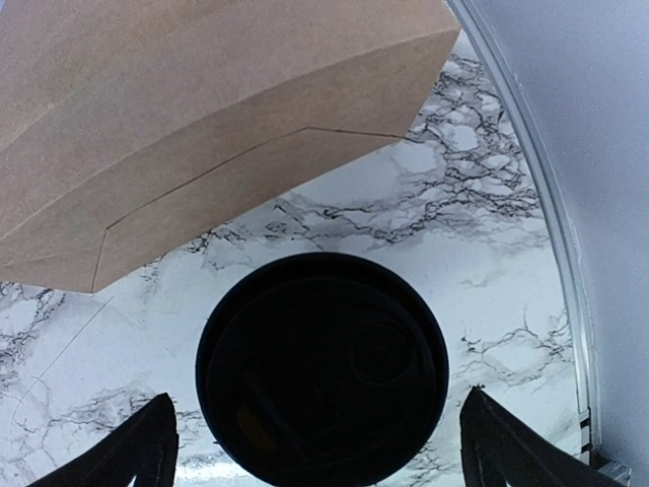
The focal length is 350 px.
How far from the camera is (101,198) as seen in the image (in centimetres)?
12.9

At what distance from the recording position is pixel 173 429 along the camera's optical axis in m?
0.091

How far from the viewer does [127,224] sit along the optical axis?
0.162 metres

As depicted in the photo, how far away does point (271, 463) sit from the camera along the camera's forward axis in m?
0.111

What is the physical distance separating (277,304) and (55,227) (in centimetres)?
10.7

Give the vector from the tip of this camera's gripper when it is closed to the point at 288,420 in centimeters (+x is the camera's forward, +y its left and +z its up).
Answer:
(2.2, 1.1, -1.3)

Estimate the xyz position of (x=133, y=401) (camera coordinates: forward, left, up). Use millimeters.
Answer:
(213, 133, -117)

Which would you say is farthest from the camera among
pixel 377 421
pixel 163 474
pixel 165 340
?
pixel 165 340

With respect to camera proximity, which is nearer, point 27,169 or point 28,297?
point 27,169

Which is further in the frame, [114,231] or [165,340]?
[165,340]

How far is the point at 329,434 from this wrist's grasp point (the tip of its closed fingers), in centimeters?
2.8

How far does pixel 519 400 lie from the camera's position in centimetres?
21.1

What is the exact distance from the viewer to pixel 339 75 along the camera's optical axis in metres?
0.128

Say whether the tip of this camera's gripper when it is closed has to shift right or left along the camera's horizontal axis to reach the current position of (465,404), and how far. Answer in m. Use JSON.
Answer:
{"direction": "right", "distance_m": 0.045}

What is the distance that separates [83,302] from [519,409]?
1.109ft

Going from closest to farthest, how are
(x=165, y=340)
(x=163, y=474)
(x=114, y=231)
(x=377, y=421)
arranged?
(x=163, y=474)
(x=377, y=421)
(x=114, y=231)
(x=165, y=340)

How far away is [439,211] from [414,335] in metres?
0.140

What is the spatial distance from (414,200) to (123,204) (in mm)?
180

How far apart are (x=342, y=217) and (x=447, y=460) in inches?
7.53

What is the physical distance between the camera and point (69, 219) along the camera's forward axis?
12.8 centimetres

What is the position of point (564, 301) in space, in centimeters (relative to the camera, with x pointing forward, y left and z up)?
(22.2, -19.2, -4.7)

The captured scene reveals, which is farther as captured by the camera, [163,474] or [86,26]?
[86,26]

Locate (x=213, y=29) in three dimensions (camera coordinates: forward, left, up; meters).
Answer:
(0.125, 0.043, 0.089)

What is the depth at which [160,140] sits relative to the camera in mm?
116

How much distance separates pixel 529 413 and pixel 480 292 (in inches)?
4.24

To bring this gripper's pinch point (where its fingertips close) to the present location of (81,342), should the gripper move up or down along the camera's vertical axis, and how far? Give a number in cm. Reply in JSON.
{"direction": "down", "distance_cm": 2.6}

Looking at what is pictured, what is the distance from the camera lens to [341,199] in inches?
9.17
